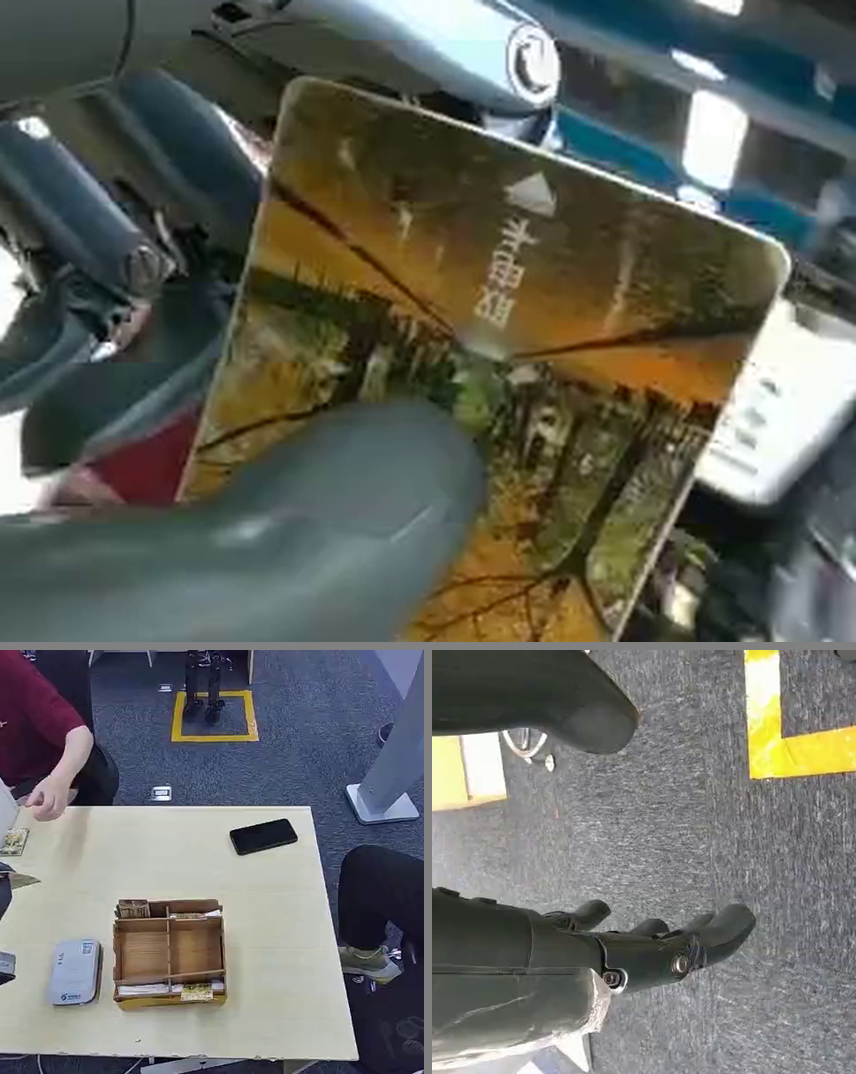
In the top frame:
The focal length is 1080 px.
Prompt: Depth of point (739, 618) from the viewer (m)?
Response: ~2.093 m

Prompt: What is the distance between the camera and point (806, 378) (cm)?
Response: ~198.4 cm

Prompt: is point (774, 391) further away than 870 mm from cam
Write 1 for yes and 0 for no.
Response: 1

